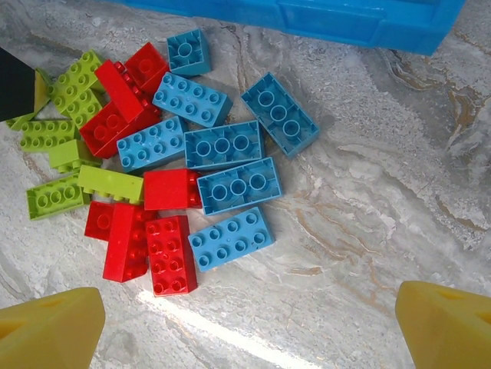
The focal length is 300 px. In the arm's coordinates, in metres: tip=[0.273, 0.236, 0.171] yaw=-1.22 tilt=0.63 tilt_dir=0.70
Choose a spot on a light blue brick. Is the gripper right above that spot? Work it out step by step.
Light blue brick: pixel (230, 238)
Going straight down, the gripper lands at: (295, 256)
Gap right in the image: about -0.049 m
Gap up in the image: about 0.015 m
Image right, in the arm's axes = (cos(yaw), sin(yaw)) = (cos(-1.22), sin(-1.22)) = (0.344, -0.939)
Image up, in the arm's axes = (-sin(yaw), cos(yaw)) = (0.939, 0.344)
Move = gap right * image right + gap up * image up = -0.049 * (0.344, -0.939) + 0.015 * (0.939, 0.344) = (-0.003, 0.051) m
Target = tip + move = (0.273, 0.236) + (-0.003, 0.051) = (0.270, 0.287) m
Length of the move = sqrt((-0.003)^2 + 0.051^2) = 0.051 m
Lined up (within 0.02 m)? 0.051 >= 0.02, so no
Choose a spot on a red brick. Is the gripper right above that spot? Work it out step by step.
Red brick: pixel (170, 254)
Going straight down, the gripper lands at: (295, 256)
Gap right in the image: about -0.101 m
Gap up in the image: about 0.002 m
Image right, in the arm's axes = (cos(yaw), sin(yaw)) = (cos(-1.22), sin(-1.22)) = (0.344, -0.939)
Image up, in the arm's axes = (-sin(yaw), cos(yaw)) = (0.939, 0.344)
Move = gap right * image right + gap up * image up = -0.101 * (0.344, -0.939) + 0.002 * (0.939, 0.344) = (-0.033, 0.096) m
Target = tip + move = (0.273, 0.236) + (-0.033, 0.096) = (0.240, 0.332) m
Length of the move = sqrt((-0.033)^2 + 0.096^2) = 0.102 m
Lined up (within 0.02 m)? 0.102 >= 0.02, so no
